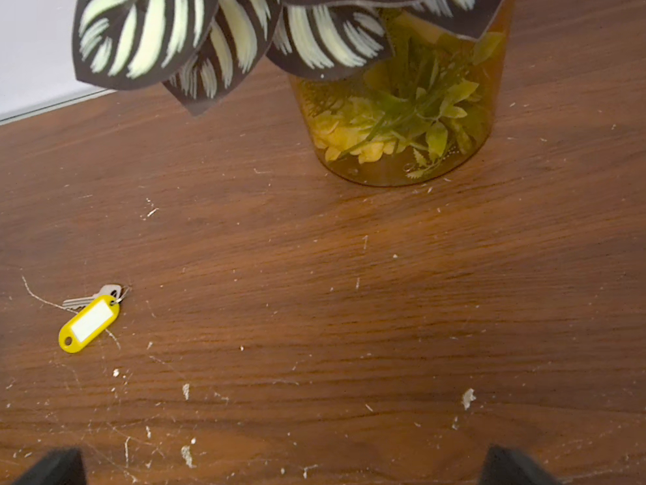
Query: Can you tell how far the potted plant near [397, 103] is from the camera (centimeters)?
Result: 28 centimeters
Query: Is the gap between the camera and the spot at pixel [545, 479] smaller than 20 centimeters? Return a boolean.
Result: true
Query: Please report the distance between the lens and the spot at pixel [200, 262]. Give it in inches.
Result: 13 inches
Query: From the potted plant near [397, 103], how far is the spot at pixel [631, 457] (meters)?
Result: 0.20 meters
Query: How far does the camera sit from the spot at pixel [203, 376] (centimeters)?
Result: 28 centimeters
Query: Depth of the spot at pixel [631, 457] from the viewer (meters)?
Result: 0.22 meters
